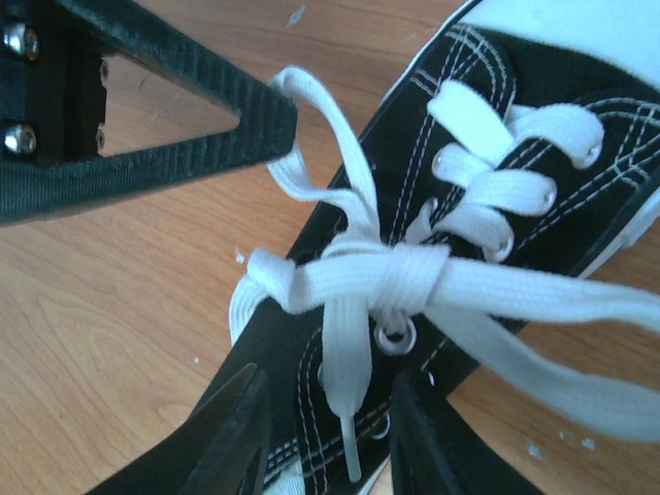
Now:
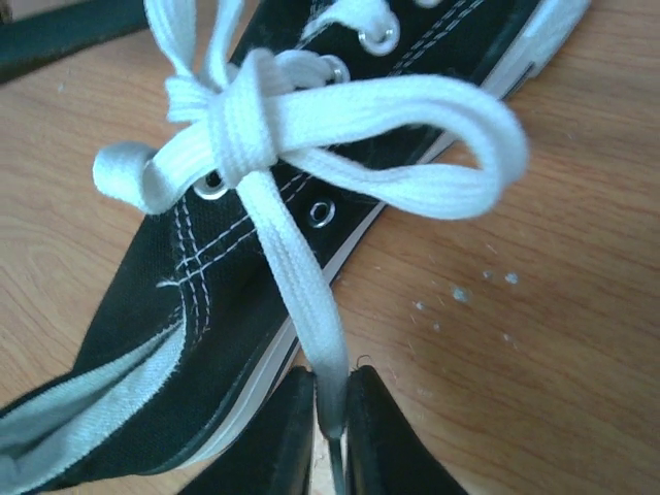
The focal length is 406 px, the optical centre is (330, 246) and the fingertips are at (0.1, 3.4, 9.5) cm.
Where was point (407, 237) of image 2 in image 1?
[483, 385]
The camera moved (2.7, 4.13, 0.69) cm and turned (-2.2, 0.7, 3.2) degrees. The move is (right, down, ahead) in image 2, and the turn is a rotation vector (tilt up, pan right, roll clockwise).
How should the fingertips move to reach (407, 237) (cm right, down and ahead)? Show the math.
Same point in image 1: (483, 385)
Lens distortion: small
With the camera's turn undone = (483, 385) rotated by (2.2, -0.7, -3.2) degrees = (483, 359)
Shift in y = 359 − 237 = 122 px
Pixels from centre = 359 − 246 = 113 px
Depth = (focal length × move down − pixels from centre × move ahead) / shift = (406 × 4.13 − 113 × 0.69) / 122 = (1676.78 − 77.97) / 122 = 1598.81 / 122 = 13.1 cm
Right of the camera = (x − centre x) × depth / focal length = (407 − 330) × 13.1 / 406 = 2.5 cm
Down from the camera = (y − centre y) × depth / focal length = (237 − 246) × 13.1 / 406 = -0.3 cm
From the fingertips = (right, down, depth) − fingertips = (2.5, -0.3, 13.1) − (0.1, 3.4, 9.5) = (2.4, -3.7, 3.6) cm
Would closing now pinch that exact spot? no
